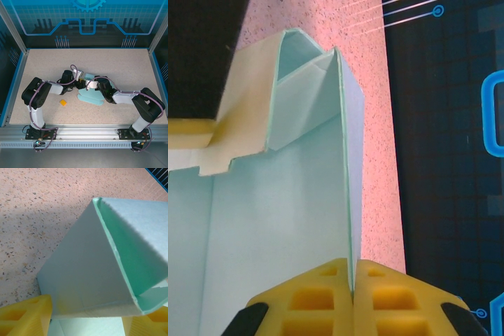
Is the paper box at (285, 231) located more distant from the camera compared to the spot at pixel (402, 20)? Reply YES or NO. NO.
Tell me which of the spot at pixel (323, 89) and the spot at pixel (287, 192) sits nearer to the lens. The spot at pixel (323, 89).
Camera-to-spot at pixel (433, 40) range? Approx. 44.5 cm.
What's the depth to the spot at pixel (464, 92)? Approx. 43.4 cm.
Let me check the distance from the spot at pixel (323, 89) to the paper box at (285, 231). Approx. 7.4 cm.
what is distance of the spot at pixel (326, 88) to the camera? Approx. 11.1 cm.
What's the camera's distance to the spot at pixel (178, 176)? Approx. 15.5 cm.
